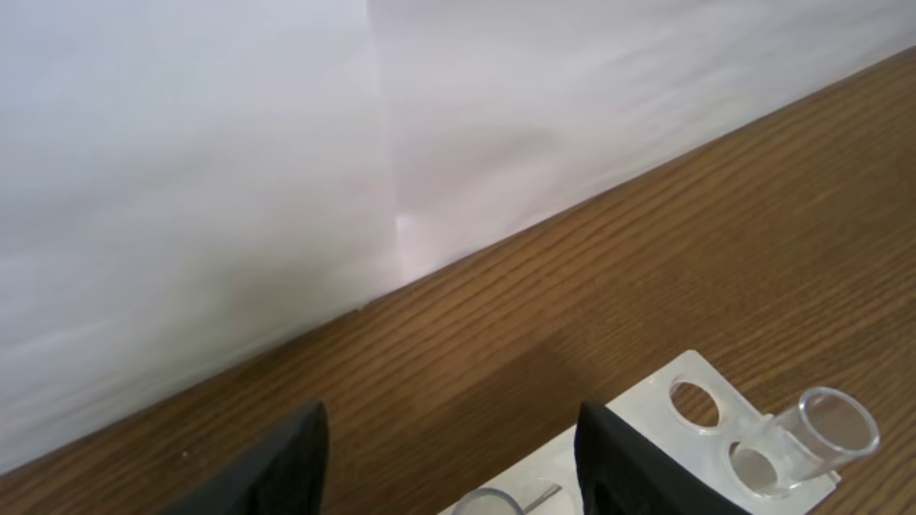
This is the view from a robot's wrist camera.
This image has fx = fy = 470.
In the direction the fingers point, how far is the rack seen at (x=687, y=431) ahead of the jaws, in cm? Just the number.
3.9
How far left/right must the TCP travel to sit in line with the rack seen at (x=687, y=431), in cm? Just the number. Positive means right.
7.3
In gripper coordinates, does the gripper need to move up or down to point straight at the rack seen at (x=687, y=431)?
down
